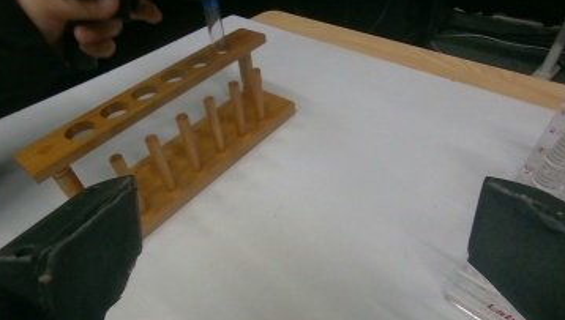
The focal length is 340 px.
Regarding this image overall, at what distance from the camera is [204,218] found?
11.31 inches

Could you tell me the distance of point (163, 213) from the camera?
11.05 inches

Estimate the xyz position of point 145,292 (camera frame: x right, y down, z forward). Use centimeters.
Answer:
(-9.9, 9.6, 24.1)

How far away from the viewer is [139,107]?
263mm

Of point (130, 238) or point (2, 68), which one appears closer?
point (130, 238)

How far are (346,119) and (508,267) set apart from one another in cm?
30.7

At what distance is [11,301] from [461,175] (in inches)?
12.57

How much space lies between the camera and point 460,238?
0.257 meters

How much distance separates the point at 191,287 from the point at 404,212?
175 millimetres

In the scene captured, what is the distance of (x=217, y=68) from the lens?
0.311m

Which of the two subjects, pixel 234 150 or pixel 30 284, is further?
pixel 234 150

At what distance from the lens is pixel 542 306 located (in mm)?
70

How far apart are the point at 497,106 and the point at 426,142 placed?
0.337ft

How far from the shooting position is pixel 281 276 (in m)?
0.244

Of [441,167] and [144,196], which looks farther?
[441,167]

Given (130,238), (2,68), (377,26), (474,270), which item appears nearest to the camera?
(130,238)

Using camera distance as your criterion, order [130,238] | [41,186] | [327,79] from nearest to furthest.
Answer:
[130,238], [41,186], [327,79]

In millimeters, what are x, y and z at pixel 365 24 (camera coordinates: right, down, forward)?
(361, -595, 1534)

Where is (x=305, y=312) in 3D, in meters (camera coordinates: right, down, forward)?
(0.015, 0.101, 0.224)

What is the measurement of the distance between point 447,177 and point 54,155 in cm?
30.9

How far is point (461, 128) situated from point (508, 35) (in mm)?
1809

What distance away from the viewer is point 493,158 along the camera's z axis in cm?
31.6

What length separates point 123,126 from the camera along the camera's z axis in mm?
255
